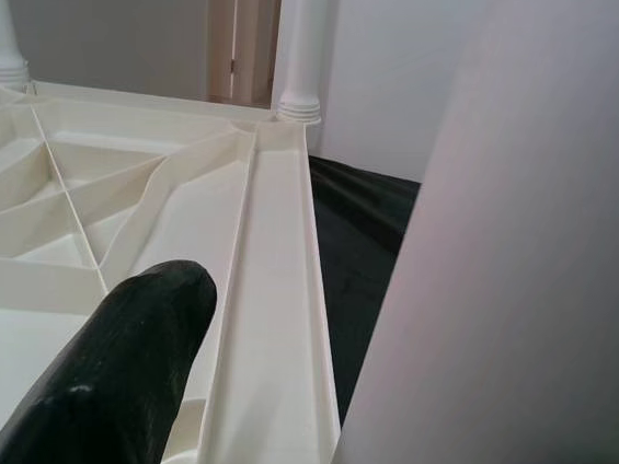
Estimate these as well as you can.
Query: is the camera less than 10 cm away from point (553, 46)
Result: yes
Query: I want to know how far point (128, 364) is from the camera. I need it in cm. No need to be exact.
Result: The camera is 6 cm from point (128, 364).
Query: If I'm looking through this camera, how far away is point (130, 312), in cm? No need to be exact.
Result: The depth is 7 cm.
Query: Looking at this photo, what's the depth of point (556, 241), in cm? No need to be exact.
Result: Estimated at 5 cm.
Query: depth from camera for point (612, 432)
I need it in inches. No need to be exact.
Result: 2 in from the camera.
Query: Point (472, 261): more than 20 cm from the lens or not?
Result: no
